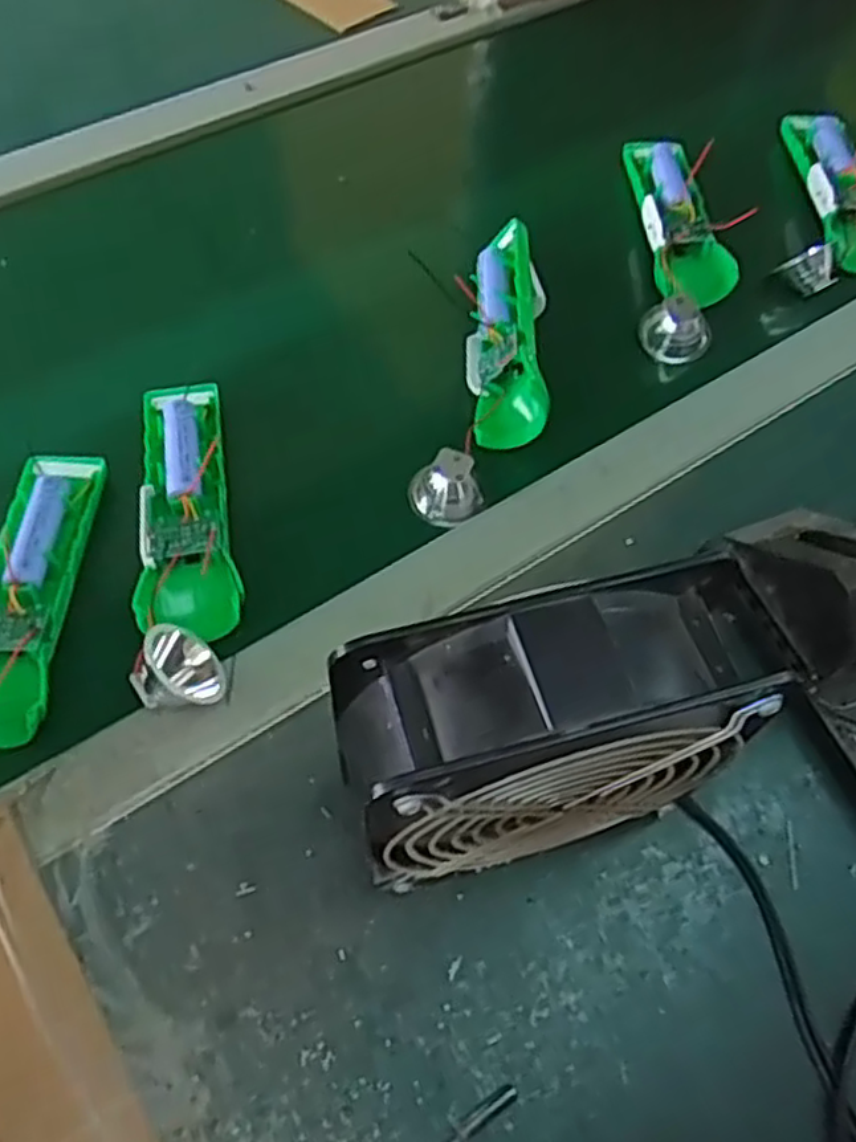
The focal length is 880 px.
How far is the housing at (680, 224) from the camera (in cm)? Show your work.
Opposite edges: (660, 140), (704, 309)
Real size ≈ 11.6 cm
Size in pixels = √((704 − 660)² + (309 − 140)²) = 175 px
Depth = focal length × real size ÷ size in pixels = 880 × 11.6 ÷ 175 = 58.3 cm
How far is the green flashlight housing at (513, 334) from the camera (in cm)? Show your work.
Opposite edges: (507, 222), (516, 449)
Real size ≈ 13.6 cm
Size in pixels = √((516 − 507)² + (449 − 222)²) = 227 px
Depth = focal length × real size ÷ size in pixels = 880 × 13.6 ÷ 227 = 52.7 cm
